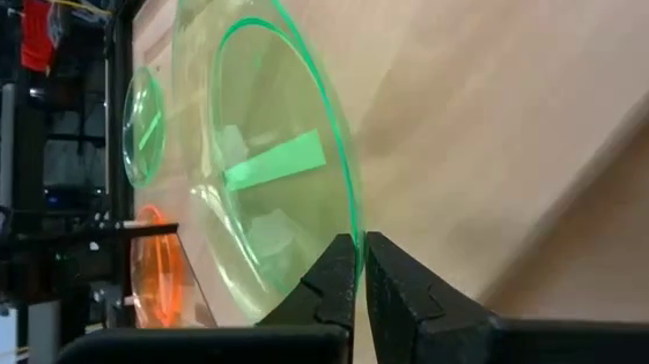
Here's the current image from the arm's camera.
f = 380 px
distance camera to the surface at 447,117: 4.8 in
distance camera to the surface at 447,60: 4.8 in
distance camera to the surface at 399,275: 3.0 in
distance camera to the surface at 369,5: 5.9 in
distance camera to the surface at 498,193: 4.3 in
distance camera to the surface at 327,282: 2.9 in
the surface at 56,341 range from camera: 29.6 in
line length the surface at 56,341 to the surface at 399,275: 36.5 in
